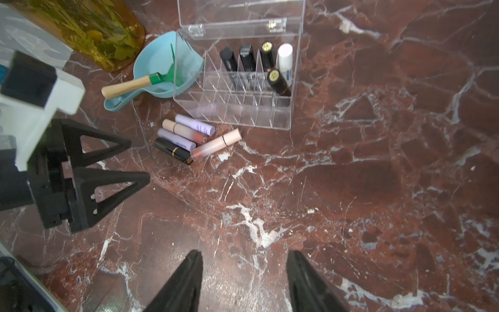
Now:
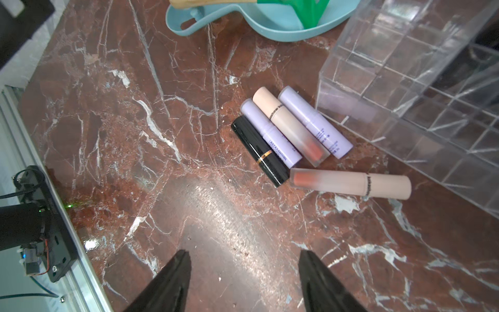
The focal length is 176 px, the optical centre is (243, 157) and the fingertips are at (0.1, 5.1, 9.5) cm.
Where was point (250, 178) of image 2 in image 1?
[175, 170]
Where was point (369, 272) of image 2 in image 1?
[245, 183]
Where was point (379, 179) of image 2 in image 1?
[226, 135]
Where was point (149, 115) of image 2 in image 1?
[104, 166]
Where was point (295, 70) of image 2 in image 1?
[182, 107]
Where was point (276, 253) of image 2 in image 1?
[200, 203]
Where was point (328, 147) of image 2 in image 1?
[203, 132]
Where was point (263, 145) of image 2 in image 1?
[172, 146]
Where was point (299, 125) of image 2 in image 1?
[187, 128]
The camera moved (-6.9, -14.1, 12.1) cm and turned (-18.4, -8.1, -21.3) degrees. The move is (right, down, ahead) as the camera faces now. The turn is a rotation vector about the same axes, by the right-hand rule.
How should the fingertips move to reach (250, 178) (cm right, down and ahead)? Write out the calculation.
In image 1: (175, 170)
Lens distortion: small
Corrected for the turn = (175, 170) rotated by (18.4, 8.1, 21.3) degrees = (210, 93)
Disparity in y = 93 - 178 = -85 px
Pixels from centre = 93 - 157 = -64 px
Depth = (focal length * move down - pixels from centre * move ahead) / disparity = (176 * (-14.1) - (-64) * 12.1) / (-85) = (-2481.6 - (-774.4)) / (-85) = -1707.2 / (-85) = 20.1 cm
Right of the camera = (x - centre x) * depth / focal length = (250 - 243) * 20.1 / 176 = 0.8 cm
Down from the camera = (y - centre y) * depth / focal length = (178 - 157) * 20.1 / 176 = 2.4 cm
From the fingertips = (right, down, depth) - fingertips = (0.8, 2.4, 20.1) - (0.1, 5.1, 9.5) = (0.7, -2.7, 10.6) cm
Between the fingers? no
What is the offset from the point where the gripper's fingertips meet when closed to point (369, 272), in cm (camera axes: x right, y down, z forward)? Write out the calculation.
In image 1: (245, 183)
Lens distortion: small
Corrected for the turn = (245, 183) rotated by (18.4, 8.1, 21.3) degrees = (271, 131)
Disparity in y = 131 - 272 = -141 px
Pixels from centre = 131 - 157 = -26 px
Depth = (focal length * move down - pixels from centre * move ahead) / disparity = (176 * (-14.1) - (-26) * 12.1) / (-141) = (-2481.6 - (-314.6)) / (-141) = -2167 / (-141) = 15.4 cm
Right of the camera: about 11.1 cm
Down from the camera: about 9.5 cm
From the fingertips = (right, down, depth) - fingertips = (11.1, 9.5, 15.4) - (0.1, 5.1, 9.5) = (11.0, 4.4, 5.9) cm
Between the fingers? no
